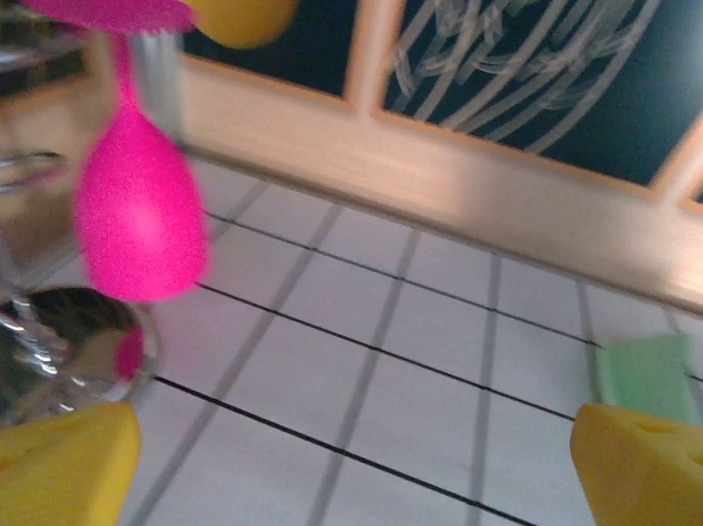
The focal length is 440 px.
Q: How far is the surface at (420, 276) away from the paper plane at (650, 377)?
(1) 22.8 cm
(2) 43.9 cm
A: 1
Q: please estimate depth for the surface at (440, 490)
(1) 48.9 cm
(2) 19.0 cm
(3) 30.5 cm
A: 3
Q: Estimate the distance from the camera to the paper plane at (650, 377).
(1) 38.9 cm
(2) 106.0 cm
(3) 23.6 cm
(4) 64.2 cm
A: 1
